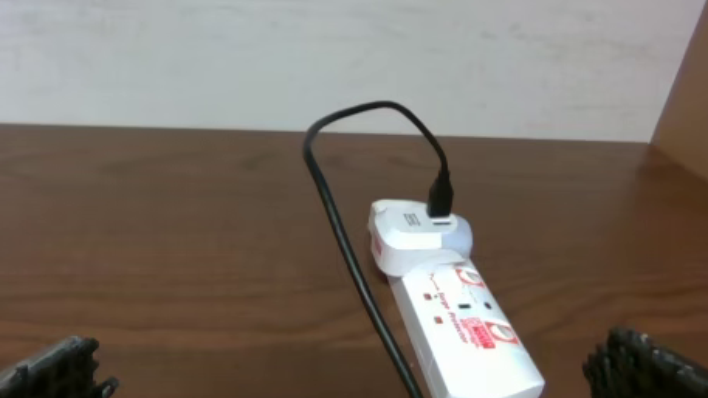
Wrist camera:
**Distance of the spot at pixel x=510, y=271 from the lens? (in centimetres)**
Depth: 41.7 centimetres.

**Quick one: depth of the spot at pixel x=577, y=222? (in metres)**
Approximately 0.501 metres.

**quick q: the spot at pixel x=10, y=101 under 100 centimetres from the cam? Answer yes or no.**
Yes.

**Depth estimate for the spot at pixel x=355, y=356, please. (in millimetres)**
Roughly 318 millimetres.

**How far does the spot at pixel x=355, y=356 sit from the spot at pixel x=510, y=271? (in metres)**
My estimate is 0.166 metres.

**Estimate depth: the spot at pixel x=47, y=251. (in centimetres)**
Somewhere near 37.1 centimetres.

